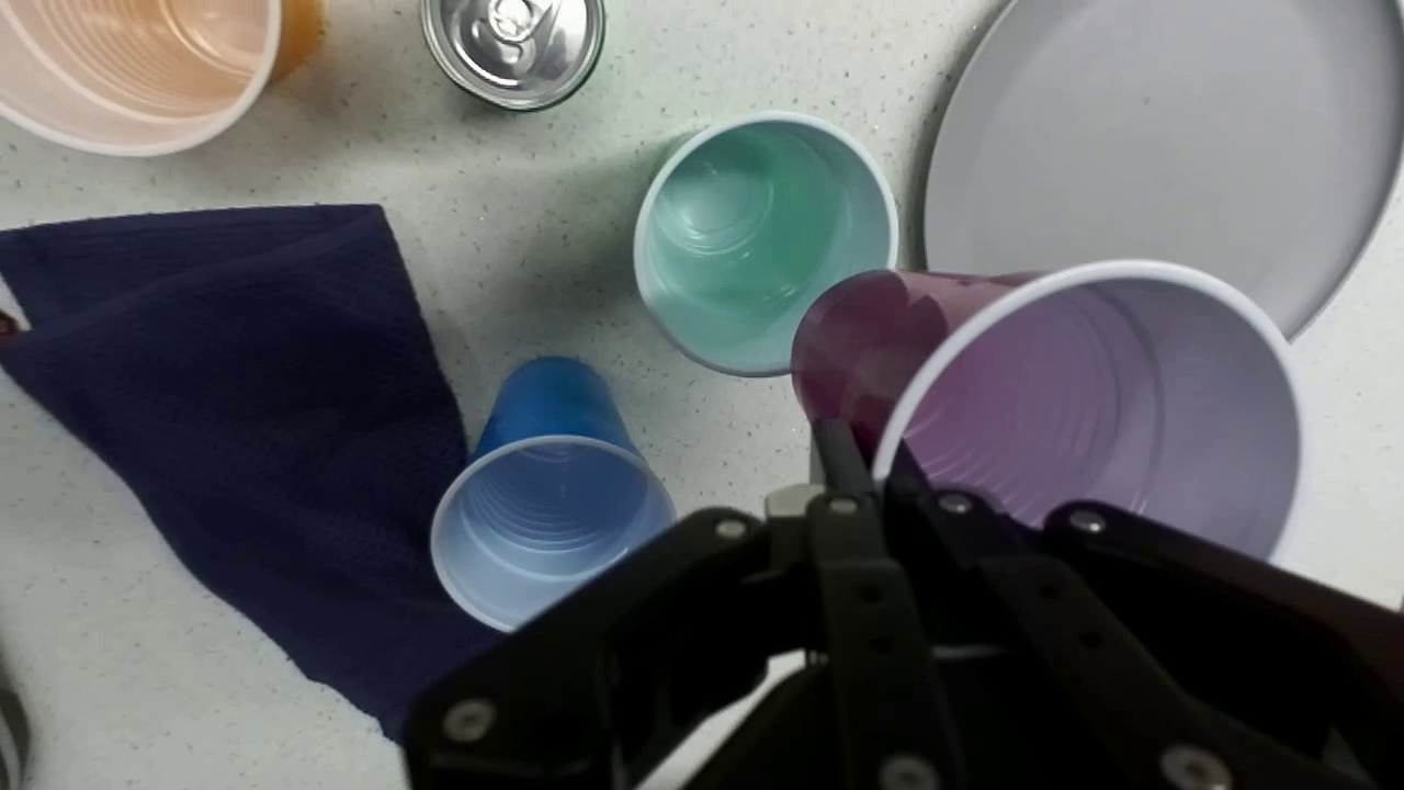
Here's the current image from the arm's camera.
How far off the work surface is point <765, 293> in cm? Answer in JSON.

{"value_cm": 3.6}

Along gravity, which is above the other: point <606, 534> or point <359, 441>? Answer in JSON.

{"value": "point <606, 534>"}

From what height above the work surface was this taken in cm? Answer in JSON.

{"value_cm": 37.4}

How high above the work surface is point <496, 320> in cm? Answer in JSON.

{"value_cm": 0.0}

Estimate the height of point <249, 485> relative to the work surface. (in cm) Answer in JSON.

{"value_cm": 2.7}

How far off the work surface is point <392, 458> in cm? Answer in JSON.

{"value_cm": 1.7}

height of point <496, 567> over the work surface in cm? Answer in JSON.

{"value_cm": 10.1}

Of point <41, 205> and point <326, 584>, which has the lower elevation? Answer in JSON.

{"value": "point <41, 205>"}

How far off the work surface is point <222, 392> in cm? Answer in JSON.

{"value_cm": 1.8}

